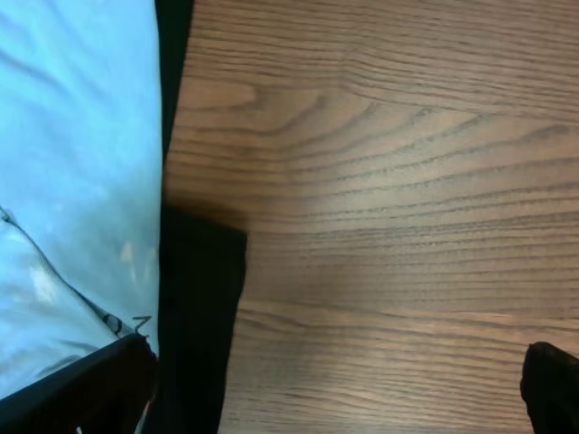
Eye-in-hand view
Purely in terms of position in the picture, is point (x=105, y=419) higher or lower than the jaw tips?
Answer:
In the picture, point (x=105, y=419) appears lower than the jaw tips.
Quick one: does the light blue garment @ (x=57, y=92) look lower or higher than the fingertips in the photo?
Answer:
The light blue garment @ (x=57, y=92) is higher in the photo.
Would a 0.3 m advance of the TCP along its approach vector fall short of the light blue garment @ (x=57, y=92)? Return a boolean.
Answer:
False
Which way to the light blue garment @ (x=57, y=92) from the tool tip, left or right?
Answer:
Looks like left.
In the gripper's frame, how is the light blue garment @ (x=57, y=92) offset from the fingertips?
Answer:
Go 0.148 m left, 0.042 m up and 0.141 m forward.
